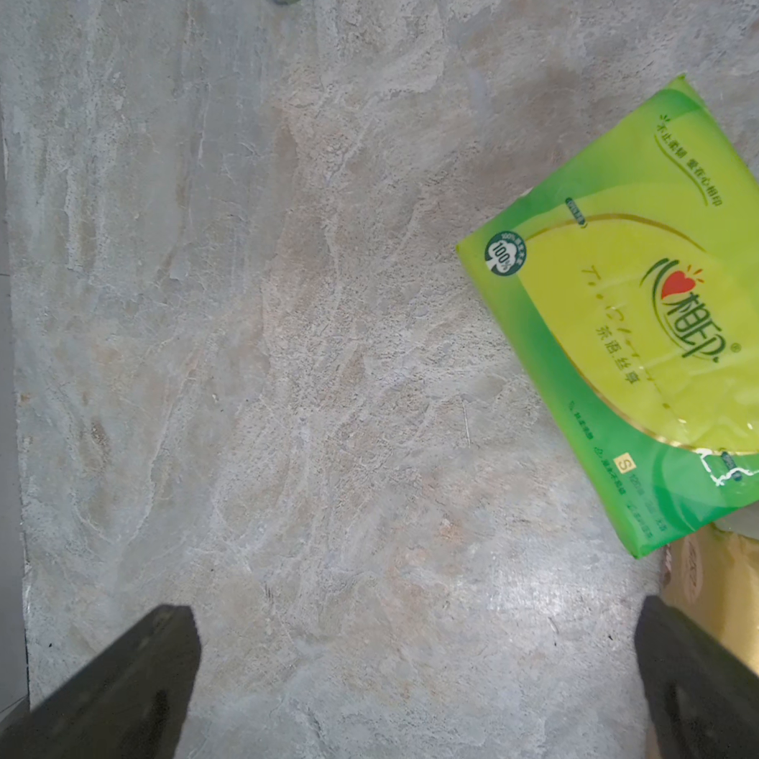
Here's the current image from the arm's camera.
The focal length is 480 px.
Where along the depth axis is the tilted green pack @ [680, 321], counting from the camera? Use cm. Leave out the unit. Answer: 16.1
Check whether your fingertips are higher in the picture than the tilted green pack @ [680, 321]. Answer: no
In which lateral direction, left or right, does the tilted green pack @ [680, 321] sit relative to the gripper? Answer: right
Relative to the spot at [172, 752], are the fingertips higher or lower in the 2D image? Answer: higher
